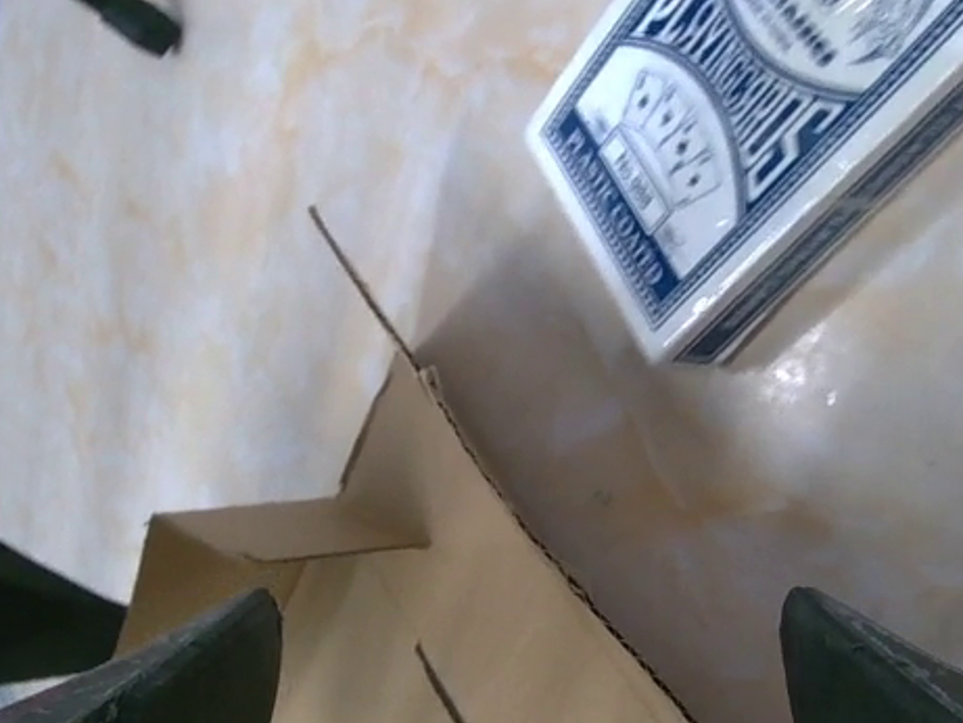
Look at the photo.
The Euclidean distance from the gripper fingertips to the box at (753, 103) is 9.5 centimetres.
